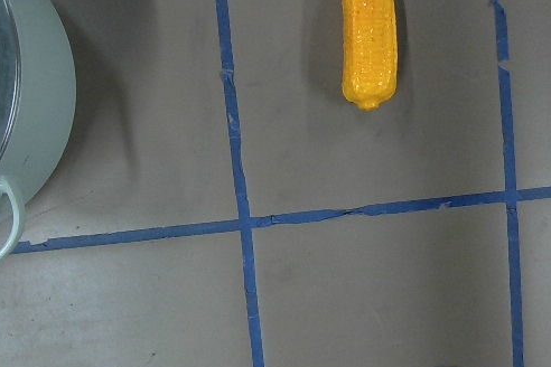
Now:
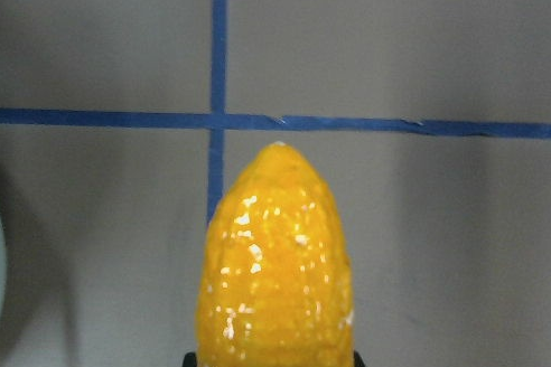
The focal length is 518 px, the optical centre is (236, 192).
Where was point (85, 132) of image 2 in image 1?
out of view
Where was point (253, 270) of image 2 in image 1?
moved
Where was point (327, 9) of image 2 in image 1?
out of view
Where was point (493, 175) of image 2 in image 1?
out of view
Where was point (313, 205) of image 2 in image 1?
moved
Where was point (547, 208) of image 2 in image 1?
out of view
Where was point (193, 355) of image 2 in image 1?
on the gripper
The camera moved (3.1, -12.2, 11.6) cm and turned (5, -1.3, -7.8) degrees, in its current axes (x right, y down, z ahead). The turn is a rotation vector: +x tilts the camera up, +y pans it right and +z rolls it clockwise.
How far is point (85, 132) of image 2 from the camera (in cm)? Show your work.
Match in image 1: out of view, so can't triangulate
Estimated depth ≈ 33.2 cm
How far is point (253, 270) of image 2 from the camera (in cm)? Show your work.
Match in image 1: it moved, so can't triangulate
Estimated depth ≈ 13.5 cm
